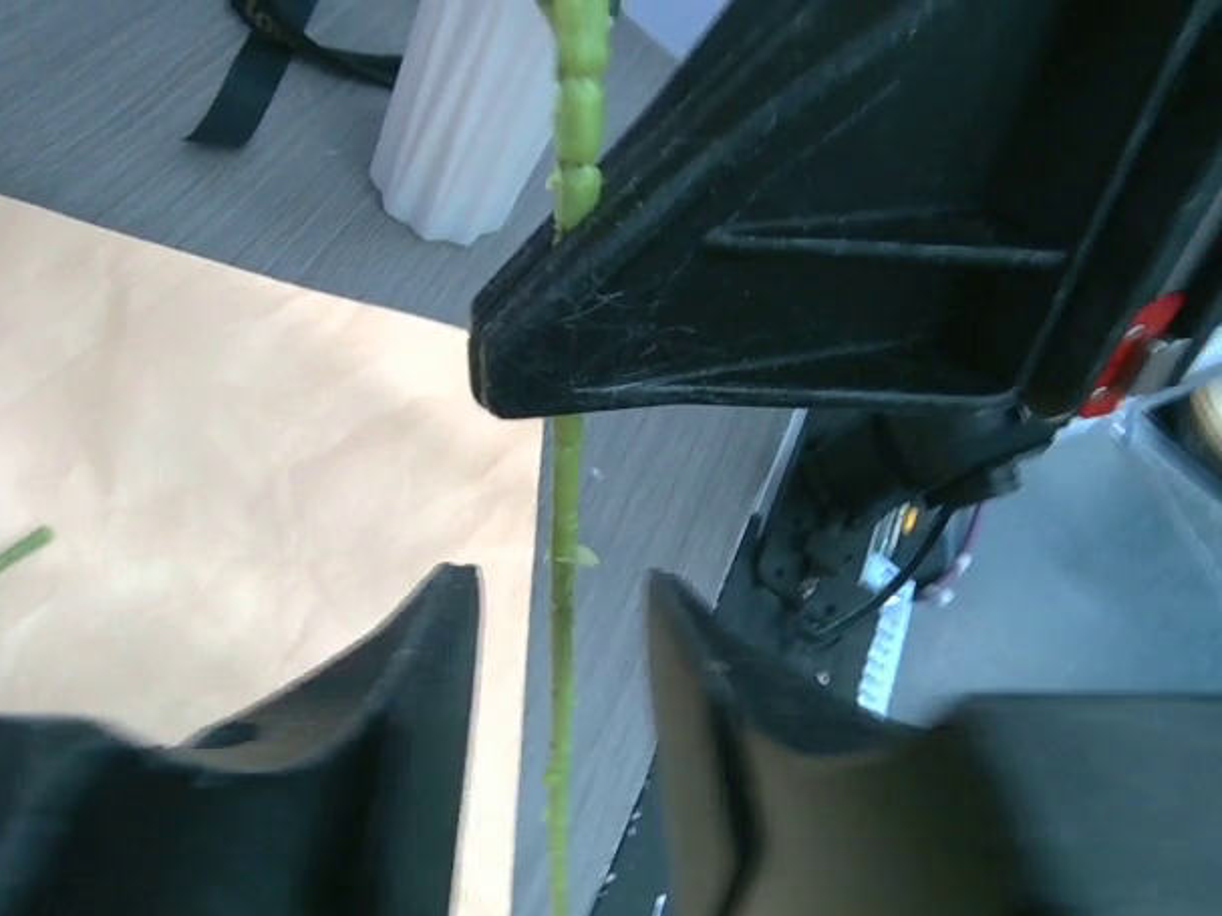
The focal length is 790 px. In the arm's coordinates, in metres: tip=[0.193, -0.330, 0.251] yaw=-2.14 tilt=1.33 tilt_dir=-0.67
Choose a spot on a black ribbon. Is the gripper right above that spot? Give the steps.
Black ribbon: at (262, 51)
Where the gripper would land: (349, 733)
Gap right in the image: about -0.095 m
Gap up in the image: about 0.360 m
Image right, in the arm's axes = (cos(yaw), sin(yaw)) = (cos(-2.14), sin(-2.14)) = (-0.539, -0.842)
Image up, in the arm's axes = (-sin(yaw), cos(yaw)) = (0.842, -0.539)
Move = gap right * image right + gap up * image up = -0.095 * (-0.539, -0.842) + 0.360 * (0.842, -0.539) = (0.354, -0.114) m
Target = tip + move = (0.193, -0.330) + (0.354, -0.114) = (0.547, -0.444) m
Distance to move = sqrt(0.354^2 + (-0.114)^2) = 0.372 m
Lined up (within 0.02 m)? 0.372 >= 0.02, so no
